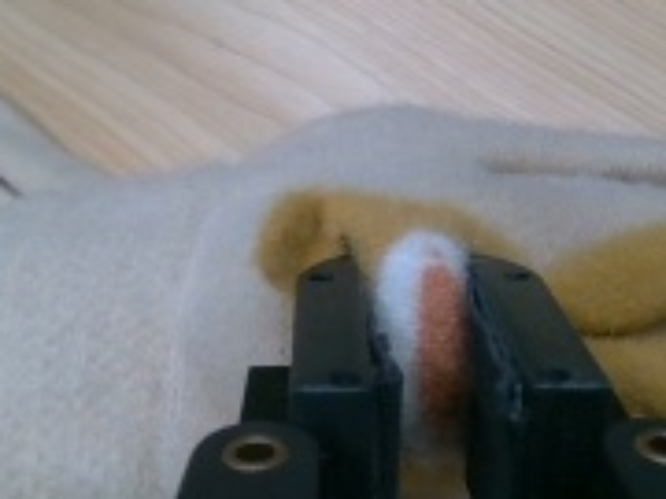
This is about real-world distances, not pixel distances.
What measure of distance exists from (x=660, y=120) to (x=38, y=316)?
0.178 m

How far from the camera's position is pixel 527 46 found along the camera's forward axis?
24.4cm

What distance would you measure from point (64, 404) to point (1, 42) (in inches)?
7.27

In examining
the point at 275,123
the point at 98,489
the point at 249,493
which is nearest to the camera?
the point at 249,493

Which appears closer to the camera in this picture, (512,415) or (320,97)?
(512,415)

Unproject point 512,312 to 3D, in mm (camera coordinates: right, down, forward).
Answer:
(19, 7, 86)

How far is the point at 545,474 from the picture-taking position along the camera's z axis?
0.236 ft

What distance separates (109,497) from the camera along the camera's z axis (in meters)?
0.119

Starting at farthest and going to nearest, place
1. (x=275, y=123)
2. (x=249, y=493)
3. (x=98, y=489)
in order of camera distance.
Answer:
(x=275, y=123) → (x=98, y=489) → (x=249, y=493)

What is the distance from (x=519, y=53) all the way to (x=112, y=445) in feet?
0.579

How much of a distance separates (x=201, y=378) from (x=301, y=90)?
145mm

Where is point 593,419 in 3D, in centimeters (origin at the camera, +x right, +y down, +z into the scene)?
(2.3, 1.5, 7.1)

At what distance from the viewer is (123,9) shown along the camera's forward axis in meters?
0.268

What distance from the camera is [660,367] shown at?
0.112 m

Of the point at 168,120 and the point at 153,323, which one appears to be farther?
the point at 168,120

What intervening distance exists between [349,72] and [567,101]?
0.066 metres

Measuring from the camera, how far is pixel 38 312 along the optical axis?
133mm

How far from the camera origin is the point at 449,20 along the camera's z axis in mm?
252

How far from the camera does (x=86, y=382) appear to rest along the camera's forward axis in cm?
12.4

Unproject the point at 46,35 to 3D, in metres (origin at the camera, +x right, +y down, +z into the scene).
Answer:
(-0.094, -0.071, 0.267)

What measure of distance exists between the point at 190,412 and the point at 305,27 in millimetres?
168

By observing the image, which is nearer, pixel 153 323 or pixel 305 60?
pixel 153 323

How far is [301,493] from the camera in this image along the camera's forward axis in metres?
0.062
